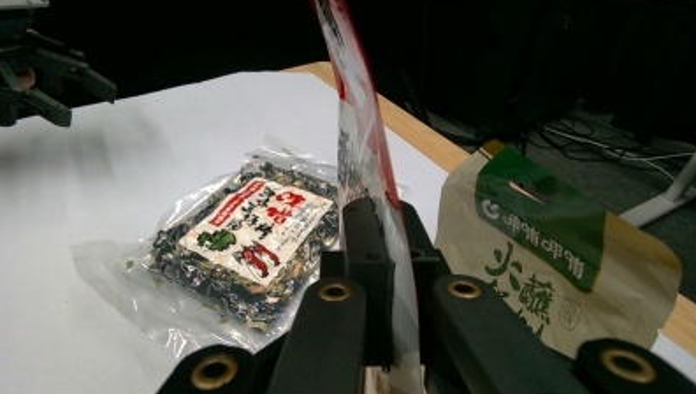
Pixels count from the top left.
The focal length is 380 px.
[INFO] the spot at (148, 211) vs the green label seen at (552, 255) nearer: The green label seen at (552, 255)
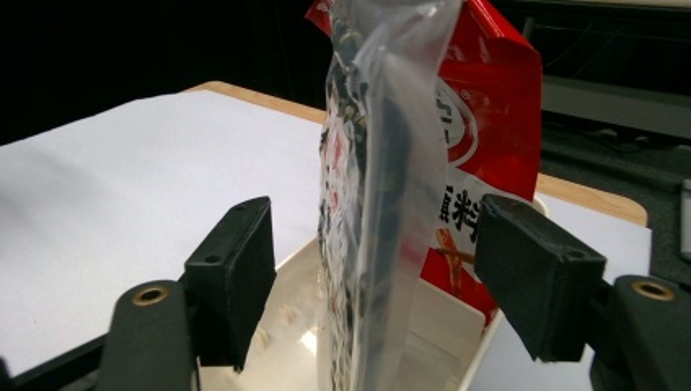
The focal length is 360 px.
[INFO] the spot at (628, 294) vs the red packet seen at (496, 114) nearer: The spot at (628, 294)
